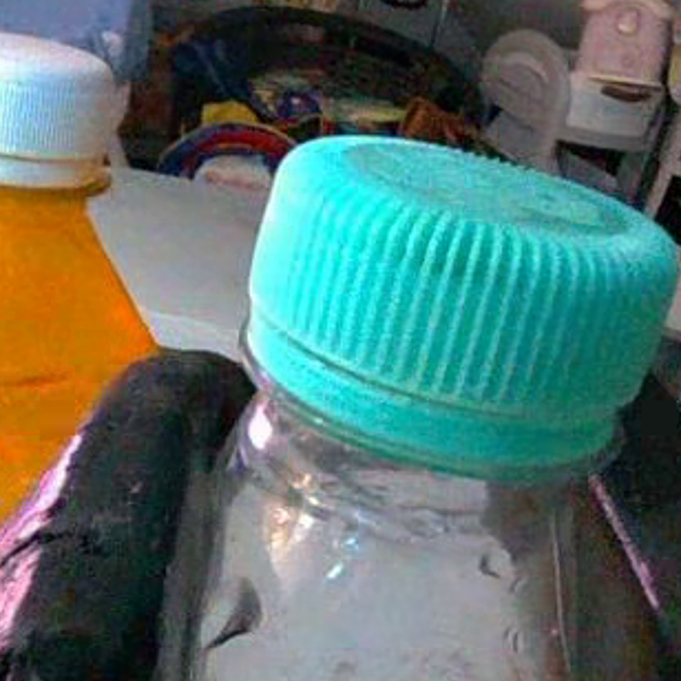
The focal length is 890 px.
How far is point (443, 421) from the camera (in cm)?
6.3
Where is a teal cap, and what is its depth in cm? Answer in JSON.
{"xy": [461, 308], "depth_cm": 6.0}
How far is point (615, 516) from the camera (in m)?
0.07
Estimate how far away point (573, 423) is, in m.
0.07
